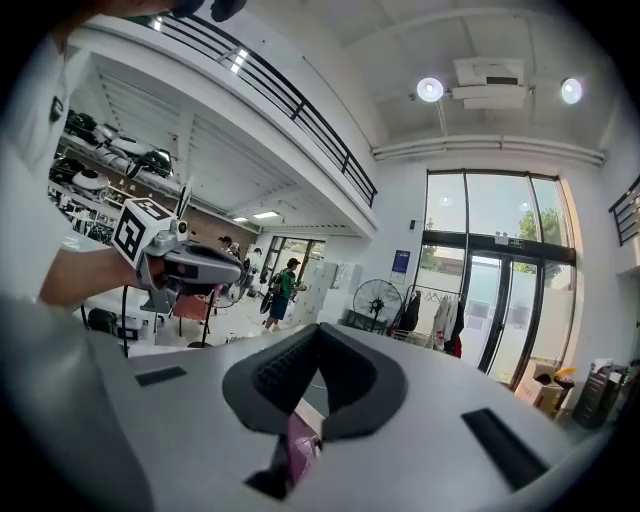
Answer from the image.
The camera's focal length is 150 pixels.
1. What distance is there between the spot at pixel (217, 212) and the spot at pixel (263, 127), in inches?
~196.5 inches
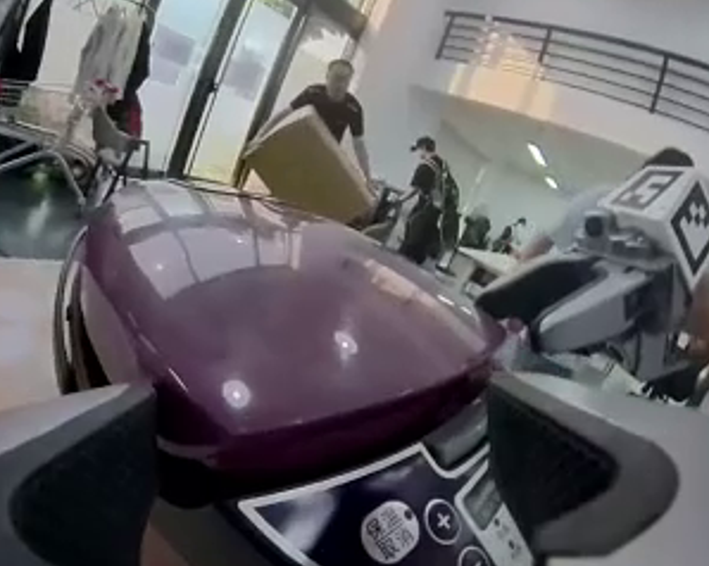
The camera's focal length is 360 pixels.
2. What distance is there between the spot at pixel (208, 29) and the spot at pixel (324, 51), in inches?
~60.9 inches
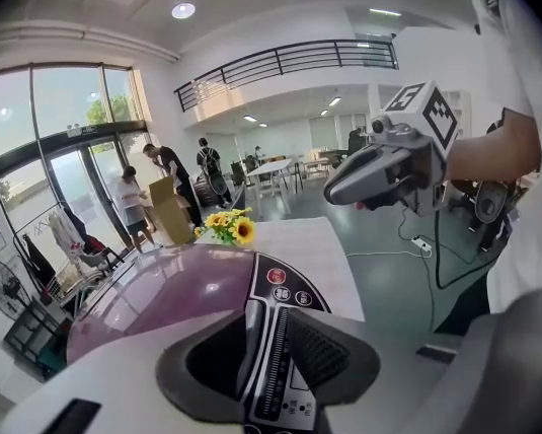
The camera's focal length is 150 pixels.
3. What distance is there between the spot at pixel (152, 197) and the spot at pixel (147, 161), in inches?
~87.2 inches
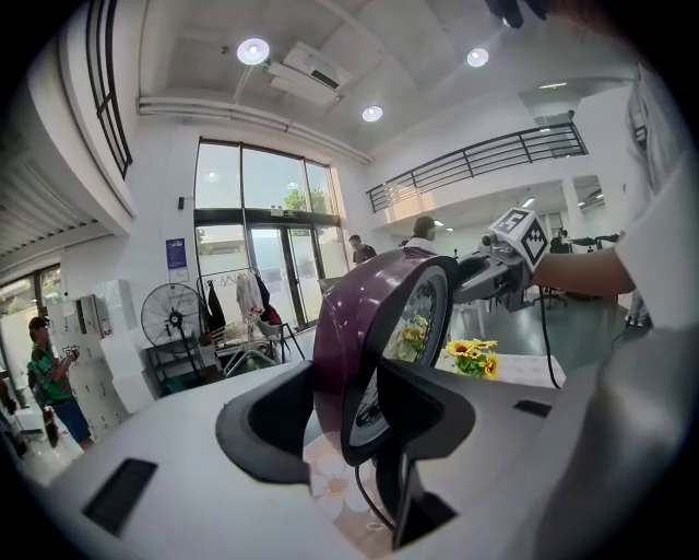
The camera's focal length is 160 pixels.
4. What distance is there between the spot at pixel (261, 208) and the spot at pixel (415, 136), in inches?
~182.7 inches
